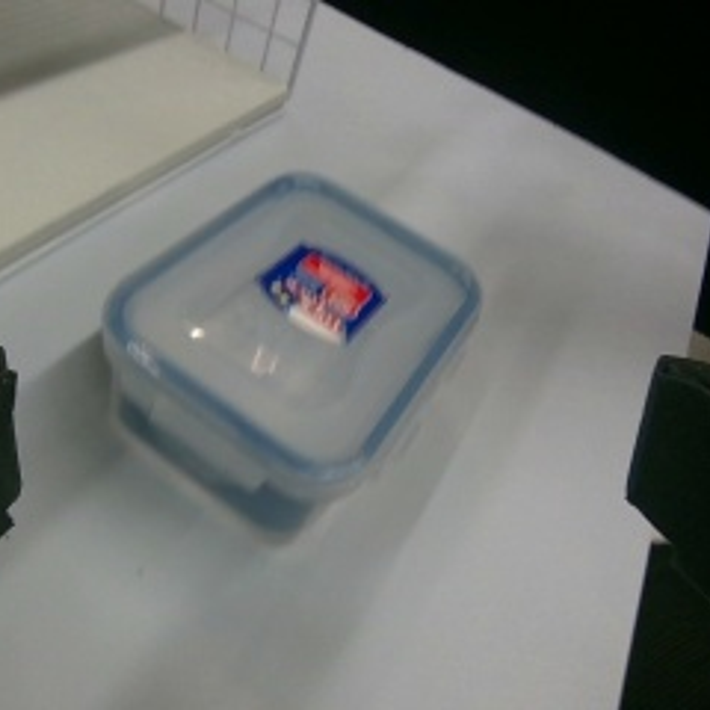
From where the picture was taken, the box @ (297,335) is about 19.7 cm away.
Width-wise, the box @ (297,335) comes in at 9.5 cm.
